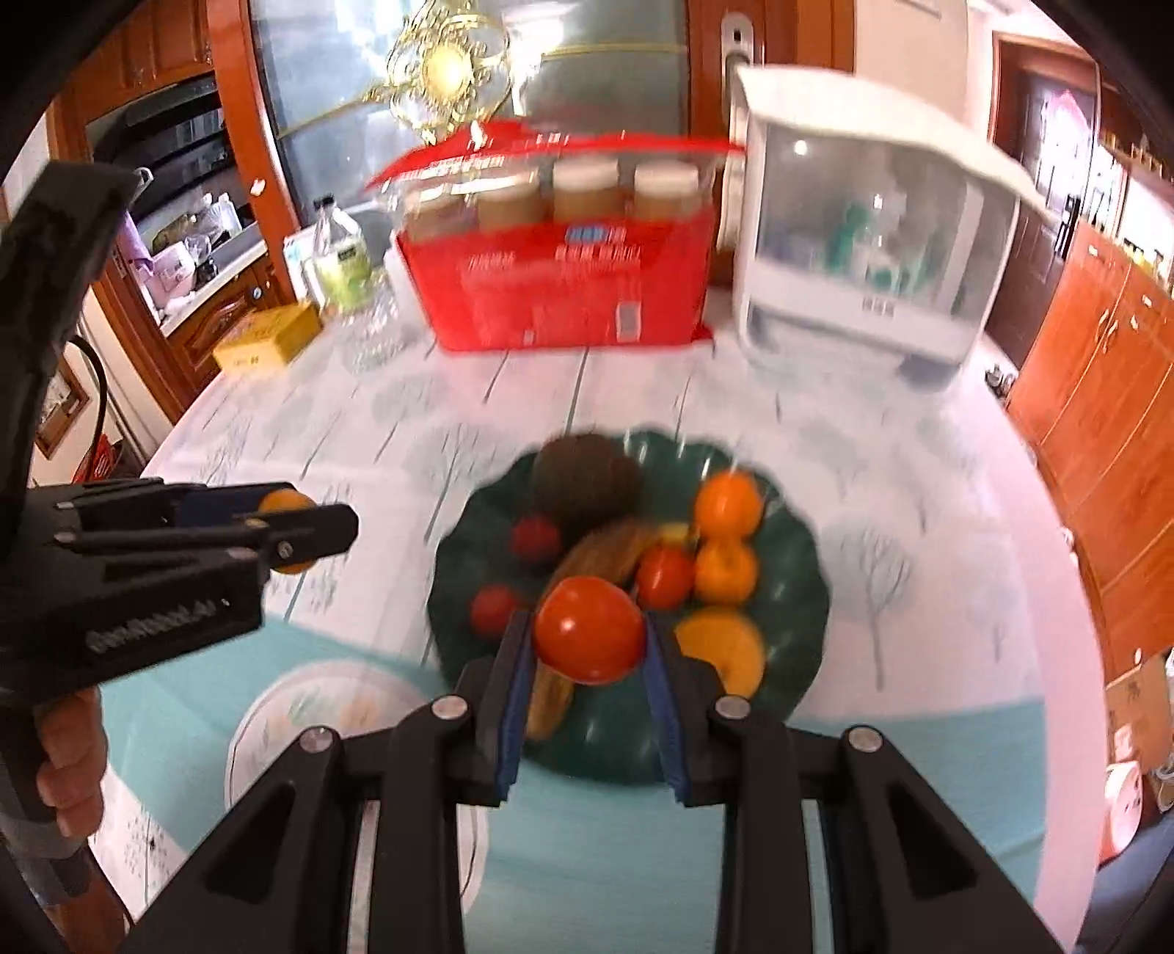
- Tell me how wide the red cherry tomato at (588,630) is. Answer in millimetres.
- about 27 mm
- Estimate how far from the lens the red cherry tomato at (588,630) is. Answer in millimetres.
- about 104 mm
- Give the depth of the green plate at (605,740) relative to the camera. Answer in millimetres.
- about 213 mm
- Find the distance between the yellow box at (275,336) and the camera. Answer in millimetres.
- about 472 mm
